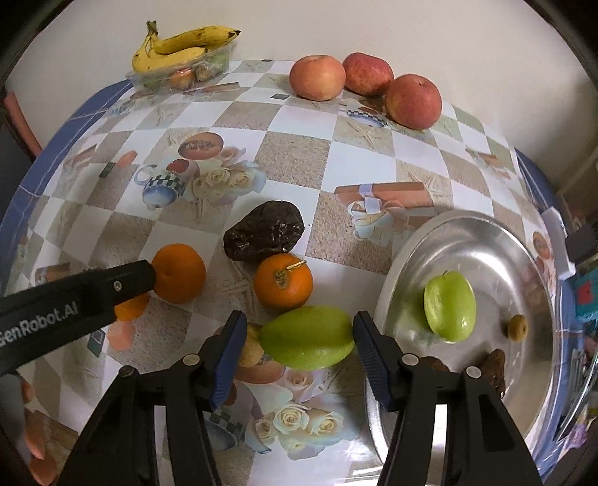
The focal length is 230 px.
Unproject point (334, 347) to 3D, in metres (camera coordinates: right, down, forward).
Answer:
(0.019, 0.046, 0.110)

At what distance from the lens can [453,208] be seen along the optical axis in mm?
186

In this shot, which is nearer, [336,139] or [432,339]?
[432,339]

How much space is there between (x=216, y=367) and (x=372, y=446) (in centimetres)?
13.1

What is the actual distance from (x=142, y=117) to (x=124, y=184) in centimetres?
14.2

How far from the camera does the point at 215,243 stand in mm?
168

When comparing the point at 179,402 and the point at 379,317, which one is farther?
the point at 379,317

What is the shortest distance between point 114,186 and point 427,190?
0.332 meters

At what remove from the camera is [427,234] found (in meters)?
0.144

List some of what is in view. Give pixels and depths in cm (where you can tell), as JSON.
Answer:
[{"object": "green fruit", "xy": [307, 337], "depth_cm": 11.1}, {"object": "small tan fruit", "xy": [250, 350], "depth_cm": 12.5}, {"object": "clear tray", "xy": [179, 75]}, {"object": "little brownish fruit", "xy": [517, 328]}, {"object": "steel plate", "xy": [486, 239], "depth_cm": 16.0}]

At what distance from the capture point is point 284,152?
20.2cm

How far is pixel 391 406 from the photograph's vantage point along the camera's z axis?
0.197 feet

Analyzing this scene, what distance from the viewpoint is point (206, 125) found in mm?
218

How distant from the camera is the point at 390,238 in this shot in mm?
175

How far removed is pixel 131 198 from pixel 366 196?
0.227 meters

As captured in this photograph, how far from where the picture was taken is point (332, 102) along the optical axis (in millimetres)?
252

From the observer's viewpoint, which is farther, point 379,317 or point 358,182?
point 358,182

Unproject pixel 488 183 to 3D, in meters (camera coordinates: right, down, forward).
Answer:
(0.240, -0.092, 0.204)
